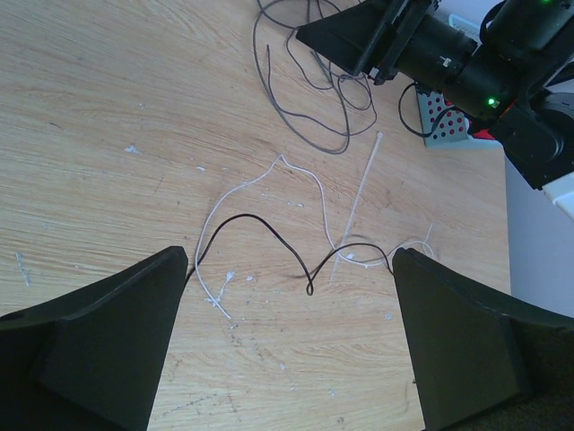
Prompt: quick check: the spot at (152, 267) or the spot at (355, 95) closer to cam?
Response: spot at (152, 267)

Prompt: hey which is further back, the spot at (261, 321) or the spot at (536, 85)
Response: spot at (261, 321)

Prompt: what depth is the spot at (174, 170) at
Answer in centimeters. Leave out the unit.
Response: 33.4

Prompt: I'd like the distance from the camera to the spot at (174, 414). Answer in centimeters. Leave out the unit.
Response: 31.2

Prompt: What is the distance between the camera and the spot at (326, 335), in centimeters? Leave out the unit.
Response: 43.2

